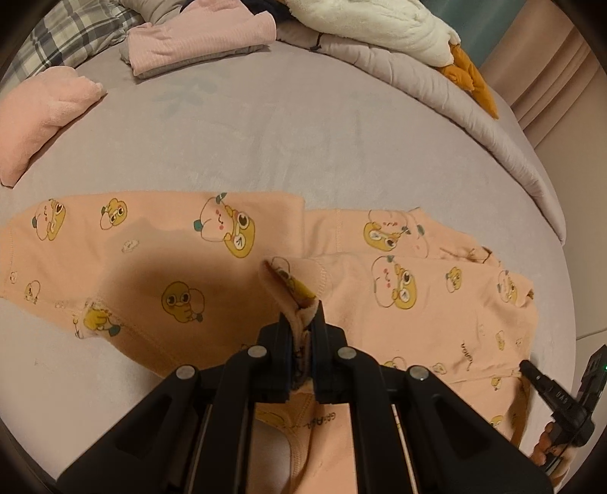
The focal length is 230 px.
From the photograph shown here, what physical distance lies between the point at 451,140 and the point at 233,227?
0.437 m

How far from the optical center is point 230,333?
4.44 inches

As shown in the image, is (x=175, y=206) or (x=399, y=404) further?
(x=175, y=206)

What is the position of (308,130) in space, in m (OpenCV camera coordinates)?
(0.005, -0.126, 0.226)

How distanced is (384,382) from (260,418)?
0.260 feet

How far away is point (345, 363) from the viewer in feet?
0.232

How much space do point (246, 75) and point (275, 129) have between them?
0.136 m

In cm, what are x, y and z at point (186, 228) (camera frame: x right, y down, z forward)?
(-8.1, -1.4, 14.4)

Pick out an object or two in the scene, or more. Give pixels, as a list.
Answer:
- peach garment (189,262)

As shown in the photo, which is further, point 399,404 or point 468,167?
point 468,167

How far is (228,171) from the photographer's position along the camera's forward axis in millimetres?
175

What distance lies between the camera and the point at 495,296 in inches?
7.46

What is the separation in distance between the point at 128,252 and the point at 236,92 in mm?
234

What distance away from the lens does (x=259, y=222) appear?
0.488 feet

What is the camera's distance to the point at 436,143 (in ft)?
1.039

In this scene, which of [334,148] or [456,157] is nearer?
[334,148]

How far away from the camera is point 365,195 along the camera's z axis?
207mm

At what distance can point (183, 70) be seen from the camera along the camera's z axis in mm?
228
